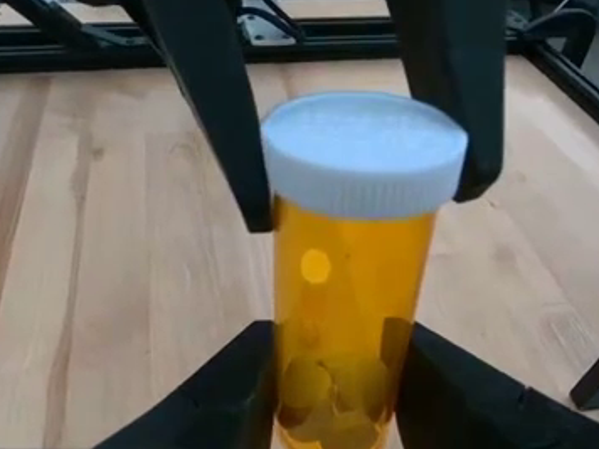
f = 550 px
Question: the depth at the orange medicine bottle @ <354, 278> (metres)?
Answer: 0.074 metres

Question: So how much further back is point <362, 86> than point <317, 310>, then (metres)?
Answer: 0.499 metres

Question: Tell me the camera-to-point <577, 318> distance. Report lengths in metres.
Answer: 0.365 metres

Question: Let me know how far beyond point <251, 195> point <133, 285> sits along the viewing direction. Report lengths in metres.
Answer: 0.281 metres

